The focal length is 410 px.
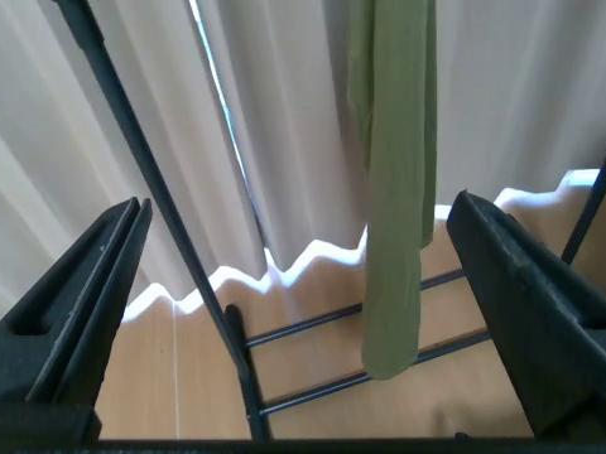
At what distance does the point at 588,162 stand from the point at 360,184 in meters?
0.57

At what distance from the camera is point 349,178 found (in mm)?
889

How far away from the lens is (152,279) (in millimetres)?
998

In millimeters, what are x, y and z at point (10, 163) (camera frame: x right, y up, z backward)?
(-498, 109, -656)

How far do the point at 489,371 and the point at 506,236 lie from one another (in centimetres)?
80.8

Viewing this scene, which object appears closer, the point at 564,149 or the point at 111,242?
the point at 111,242

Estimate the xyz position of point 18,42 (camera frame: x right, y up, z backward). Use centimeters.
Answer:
(-39.7, 25.9, -53.7)

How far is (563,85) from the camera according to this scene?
0.85 meters

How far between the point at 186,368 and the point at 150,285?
237 mm

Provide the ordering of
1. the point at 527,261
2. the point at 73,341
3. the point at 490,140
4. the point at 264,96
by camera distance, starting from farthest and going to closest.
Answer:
the point at 490,140, the point at 264,96, the point at 527,261, the point at 73,341

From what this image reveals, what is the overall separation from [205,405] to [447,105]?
2.571 feet

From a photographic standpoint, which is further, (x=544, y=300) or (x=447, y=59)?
(x=447, y=59)

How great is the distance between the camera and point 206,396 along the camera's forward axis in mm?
871

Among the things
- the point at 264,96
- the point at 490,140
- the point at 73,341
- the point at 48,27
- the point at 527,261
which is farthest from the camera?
the point at 490,140

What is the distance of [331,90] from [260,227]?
13.63 inches

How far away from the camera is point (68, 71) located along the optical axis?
0.58 m

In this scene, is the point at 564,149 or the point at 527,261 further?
the point at 564,149

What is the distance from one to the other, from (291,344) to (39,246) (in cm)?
57.6

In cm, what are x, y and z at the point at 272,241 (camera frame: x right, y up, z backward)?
(-7.4, -3.4, -95.6)

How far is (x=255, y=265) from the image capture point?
3.281 ft

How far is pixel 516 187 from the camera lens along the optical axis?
3.364ft

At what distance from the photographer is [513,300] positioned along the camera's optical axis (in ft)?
0.50

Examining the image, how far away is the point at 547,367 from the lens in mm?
133
